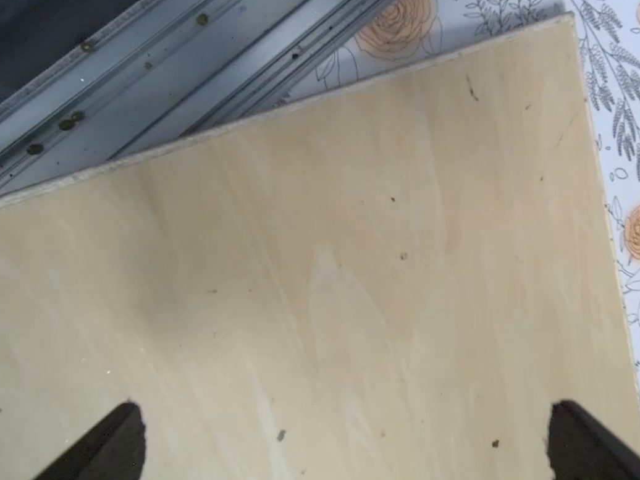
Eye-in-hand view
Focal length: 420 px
[request] Horizontal and vertical move so the jaws point at the side rail @ (192,28) in inches?
[reply] 2.7 inches left and 2.4 inches up
[request] How far away does the side rail @ (192,28) sit from the point where this was shot in inches?
[reply] approximately 7.4 inches
